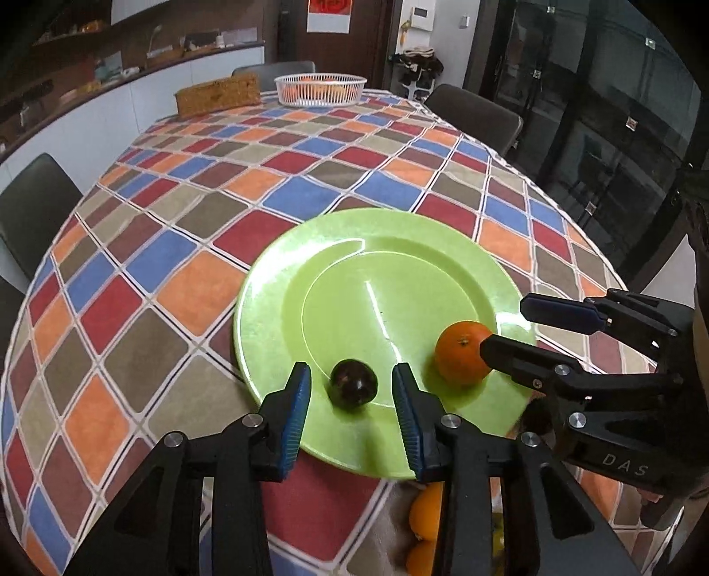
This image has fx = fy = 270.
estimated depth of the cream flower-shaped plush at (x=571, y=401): no cream flower-shaped plush visible
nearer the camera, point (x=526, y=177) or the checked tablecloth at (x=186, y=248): the checked tablecloth at (x=186, y=248)
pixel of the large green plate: (x=386, y=266)
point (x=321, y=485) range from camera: 127 mm
